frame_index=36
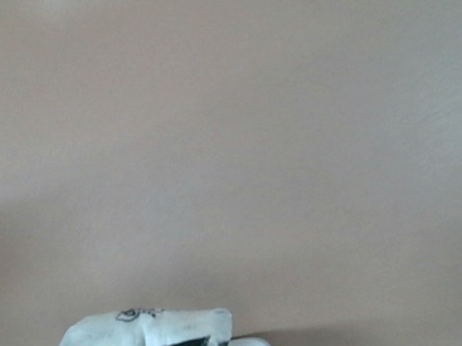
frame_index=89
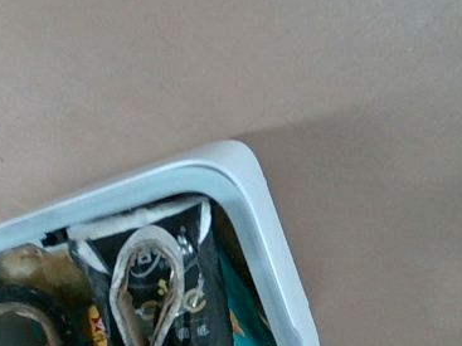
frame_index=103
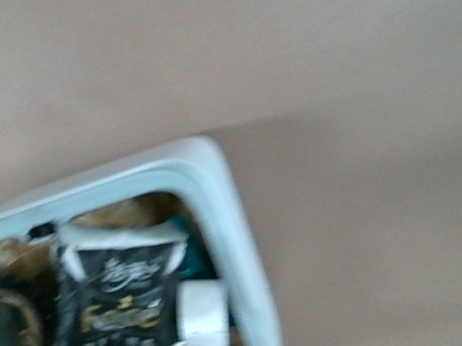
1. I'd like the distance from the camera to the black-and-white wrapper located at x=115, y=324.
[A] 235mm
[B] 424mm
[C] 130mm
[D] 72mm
[A] 235mm
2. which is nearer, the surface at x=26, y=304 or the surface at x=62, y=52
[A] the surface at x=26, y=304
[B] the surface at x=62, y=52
[A] the surface at x=26, y=304
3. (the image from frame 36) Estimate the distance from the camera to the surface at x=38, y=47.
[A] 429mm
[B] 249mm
[A] 429mm
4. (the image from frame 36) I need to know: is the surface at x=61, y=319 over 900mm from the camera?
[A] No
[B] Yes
[A] No
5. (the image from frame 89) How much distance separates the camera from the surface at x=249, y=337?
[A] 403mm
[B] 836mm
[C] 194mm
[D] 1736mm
[C] 194mm
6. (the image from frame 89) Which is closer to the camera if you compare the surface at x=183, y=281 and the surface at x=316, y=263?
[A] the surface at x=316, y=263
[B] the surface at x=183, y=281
[B] the surface at x=183, y=281
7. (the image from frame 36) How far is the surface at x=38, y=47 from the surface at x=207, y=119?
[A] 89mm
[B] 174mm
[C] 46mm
[B] 174mm
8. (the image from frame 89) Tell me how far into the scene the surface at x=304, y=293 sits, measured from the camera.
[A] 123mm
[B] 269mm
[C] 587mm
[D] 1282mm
[B] 269mm
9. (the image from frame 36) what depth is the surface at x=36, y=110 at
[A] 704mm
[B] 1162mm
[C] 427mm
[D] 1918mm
[C] 427mm
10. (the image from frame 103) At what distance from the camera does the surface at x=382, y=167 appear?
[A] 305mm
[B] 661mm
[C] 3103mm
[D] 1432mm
[A] 305mm
